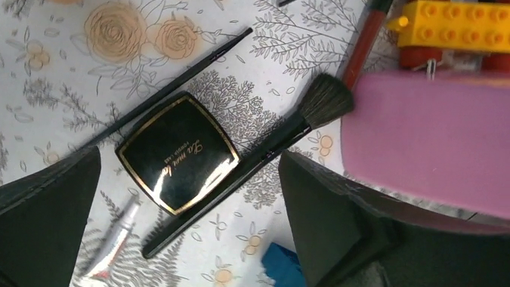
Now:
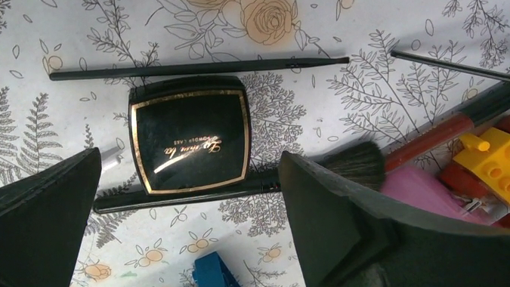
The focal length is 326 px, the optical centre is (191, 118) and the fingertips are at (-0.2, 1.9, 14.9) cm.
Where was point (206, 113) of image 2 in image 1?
[173, 126]
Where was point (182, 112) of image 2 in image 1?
[155, 135]
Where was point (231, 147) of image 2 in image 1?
[209, 140]
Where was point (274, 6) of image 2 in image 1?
[173, 29]
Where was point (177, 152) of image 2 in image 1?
[172, 168]
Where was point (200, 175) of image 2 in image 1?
[203, 176]
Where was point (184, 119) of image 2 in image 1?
[160, 139]
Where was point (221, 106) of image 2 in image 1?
[181, 114]
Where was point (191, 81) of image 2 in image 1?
[151, 112]
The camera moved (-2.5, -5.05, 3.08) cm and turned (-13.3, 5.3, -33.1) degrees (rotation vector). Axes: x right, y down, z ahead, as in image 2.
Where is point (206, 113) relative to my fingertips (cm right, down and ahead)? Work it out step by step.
Match in image 1: (173, 126)
Lens distortion: small
With the camera's turn undone = (173, 126) rotated by (13.3, -5.3, 33.1) degrees = (164, 33)
Shift in y = 33 - 113 = -80 px
Pixels from centre = 33 - 118 = -85 px
Depth = (focal length * move down - pixels from centre * move ahead) / shift = (326 * (-5.05) - (-85) * 3.08) / (-80) = (-1646.3 - (-261.8)) / (-80) = -1384.5 / (-80) = 17.3 cm
Right of the camera = (x - centre x) * depth / focal length = (206 - 191) * 17.3 / 326 = 0.8 cm
Down from the camera = (y - centre y) * depth / focal length = (113 - 118) * 17.3 / 326 = -0.3 cm
From the fingertips = (right, down, depth) - fingertips = (0.8, -0.3, 17.3) - (-0.2, 1.9, 14.9) = (1.0, -2.2, 2.4) cm
Between the fingers? no
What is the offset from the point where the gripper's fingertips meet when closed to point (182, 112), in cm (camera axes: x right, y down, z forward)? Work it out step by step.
Match in image 1: (155, 135)
Lens distortion: small
With the camera's turn undone = (155, 135) rotated by (13.3, -5.3, 33.1) degrees = (143, 30)
Shift in y = 30 - 112 = -82 px
Pixels from centre = 30 - 118 = -88 px
Depth = (focal length * move down - pixels from centre * move ahead) / shift = (326 * (-5.05) - (-88) * 3.08) / (-82) = (-1646.3 - (-271.04)) / (-82) = -1375.26 / (-82) = 16.8 cm
Right of the camera = (x - centre x) * depth / focal length = (182 - 191) * 16.8 / 326 = -0.5 cm
Down from the camera = (y - centre y) * depth / focal length = (112 - 118) * 16.8 / 326 = -0.3 cm
From the fingertips = (right, down, depth) - fingertips = (-0.5, -0.3, 16.8) - (-0.2, 1.9, 14.9) = (-0.3, -2.2, 1.9) cm
Between the fingers? no
